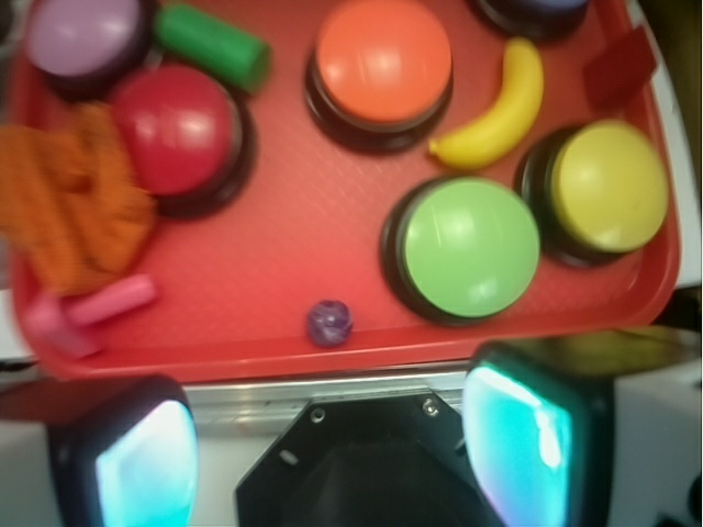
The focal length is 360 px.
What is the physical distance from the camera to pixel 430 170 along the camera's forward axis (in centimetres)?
21.8

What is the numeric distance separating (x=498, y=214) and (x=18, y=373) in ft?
0.97

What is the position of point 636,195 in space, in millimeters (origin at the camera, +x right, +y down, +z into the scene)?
(164, -39, 183)

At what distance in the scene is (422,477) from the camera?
0.593 feet

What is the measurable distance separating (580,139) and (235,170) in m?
0.19

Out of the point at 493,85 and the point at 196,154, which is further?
the point at 493,85

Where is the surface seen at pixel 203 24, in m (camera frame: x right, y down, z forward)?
(-0.071, -0.134, 0.190)

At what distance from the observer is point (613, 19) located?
222 mm

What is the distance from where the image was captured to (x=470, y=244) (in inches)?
7.17

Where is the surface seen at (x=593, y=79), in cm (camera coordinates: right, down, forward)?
(16.8, -12.2, 21.7)

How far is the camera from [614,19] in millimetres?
222

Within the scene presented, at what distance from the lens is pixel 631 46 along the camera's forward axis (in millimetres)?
186

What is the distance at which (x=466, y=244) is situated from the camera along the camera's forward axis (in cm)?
18.2

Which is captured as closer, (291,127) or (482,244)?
(482,244)

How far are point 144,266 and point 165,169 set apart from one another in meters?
0.06

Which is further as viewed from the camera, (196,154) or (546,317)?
(546,317)

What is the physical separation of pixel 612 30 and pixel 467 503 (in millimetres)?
315

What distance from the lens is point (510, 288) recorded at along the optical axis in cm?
18.4

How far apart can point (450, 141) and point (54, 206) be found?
0.705 ft

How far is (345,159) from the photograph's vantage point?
217mm

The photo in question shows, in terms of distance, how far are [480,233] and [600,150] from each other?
83mm
